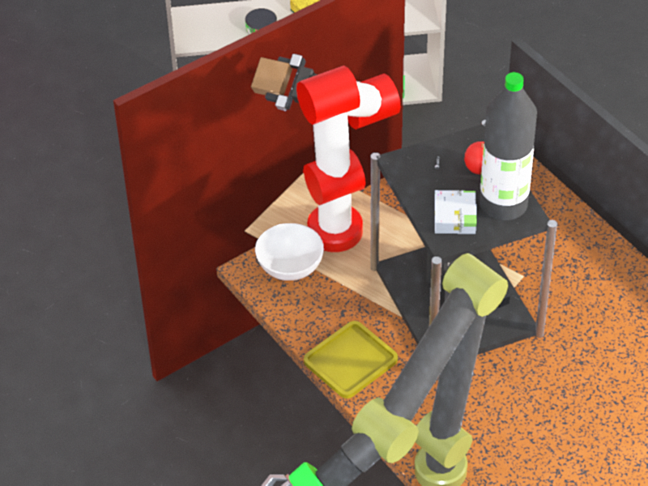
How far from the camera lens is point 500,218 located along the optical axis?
327.5 centimetres

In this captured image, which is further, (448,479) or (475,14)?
(475,14)

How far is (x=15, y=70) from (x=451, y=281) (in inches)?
96.64

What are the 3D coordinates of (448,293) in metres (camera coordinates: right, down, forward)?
(0.240, 0.098, 3.477)

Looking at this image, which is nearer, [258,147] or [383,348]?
[383,348]

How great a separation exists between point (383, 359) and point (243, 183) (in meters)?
0.756

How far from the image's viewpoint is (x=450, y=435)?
317.9 centimetres

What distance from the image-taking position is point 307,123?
407.5cm

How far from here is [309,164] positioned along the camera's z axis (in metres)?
3.544

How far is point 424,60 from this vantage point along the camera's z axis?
5075 mm

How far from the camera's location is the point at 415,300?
355.3 cm

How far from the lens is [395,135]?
431.3 cm

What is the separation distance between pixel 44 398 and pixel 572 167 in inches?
55.33

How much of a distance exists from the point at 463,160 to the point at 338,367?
0.465m

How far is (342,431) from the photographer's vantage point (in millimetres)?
4247

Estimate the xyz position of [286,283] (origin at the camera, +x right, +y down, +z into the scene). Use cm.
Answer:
(-7.5, 8.0, 361.0)

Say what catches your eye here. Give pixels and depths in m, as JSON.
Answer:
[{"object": "tray", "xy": [351, 359], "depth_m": 3.476}, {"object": "bottle", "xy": [508, 151], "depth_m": 3.145}]

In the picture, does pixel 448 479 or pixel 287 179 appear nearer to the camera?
pixel 448 479
